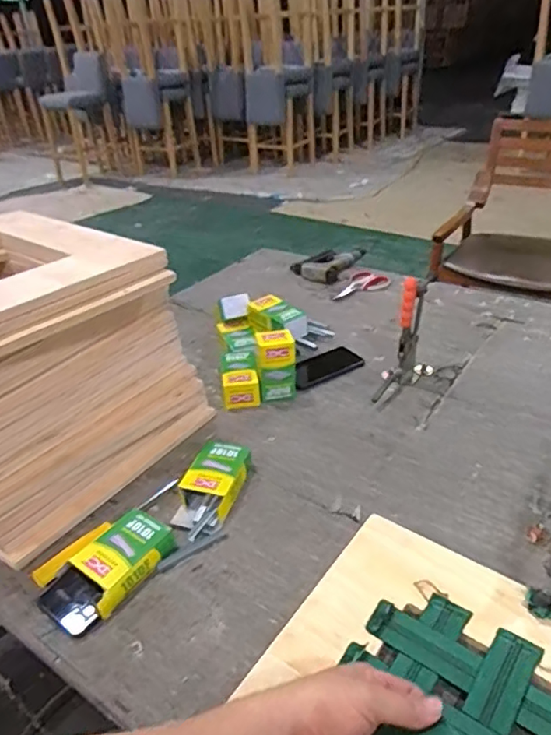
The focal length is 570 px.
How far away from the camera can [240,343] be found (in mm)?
1151

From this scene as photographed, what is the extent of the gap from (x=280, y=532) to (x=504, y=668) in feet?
1.016

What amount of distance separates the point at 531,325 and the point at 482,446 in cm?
46.5

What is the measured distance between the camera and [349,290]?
1.429 metres

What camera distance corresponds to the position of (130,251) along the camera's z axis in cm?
84.0

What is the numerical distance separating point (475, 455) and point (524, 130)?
59.62 inches

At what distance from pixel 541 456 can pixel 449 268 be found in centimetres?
110.5

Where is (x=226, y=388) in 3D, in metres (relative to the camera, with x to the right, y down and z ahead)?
(-0.088, 0.037, 1.013)

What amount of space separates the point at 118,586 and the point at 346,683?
34.7 cm

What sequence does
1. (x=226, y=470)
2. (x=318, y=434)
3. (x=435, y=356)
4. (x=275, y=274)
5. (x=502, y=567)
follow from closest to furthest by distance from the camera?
1. (x=502, y=567)
2. (x=226, y=470)
3. (x=318, y=434)
4. (x=435, y=356)
5. (x=275, y=274)

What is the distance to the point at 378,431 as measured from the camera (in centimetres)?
95.4

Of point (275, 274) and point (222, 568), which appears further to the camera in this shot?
point (275, 274)

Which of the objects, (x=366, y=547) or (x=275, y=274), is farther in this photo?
(x=275, y=274)

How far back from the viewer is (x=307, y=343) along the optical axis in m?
1.192

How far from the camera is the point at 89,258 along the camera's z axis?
2.679 ft

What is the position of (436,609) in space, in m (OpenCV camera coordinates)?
(0.184, 0.277, 0.652)

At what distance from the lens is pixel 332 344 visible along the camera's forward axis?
122.9 centimetres

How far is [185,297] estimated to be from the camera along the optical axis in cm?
144.4

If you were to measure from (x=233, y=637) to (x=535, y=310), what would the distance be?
3.320 ft

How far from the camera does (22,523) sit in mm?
757

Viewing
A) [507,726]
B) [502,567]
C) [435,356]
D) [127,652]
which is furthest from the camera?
[435,356]

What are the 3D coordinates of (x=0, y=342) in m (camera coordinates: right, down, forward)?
(-0.329, -0.030, 0.679)
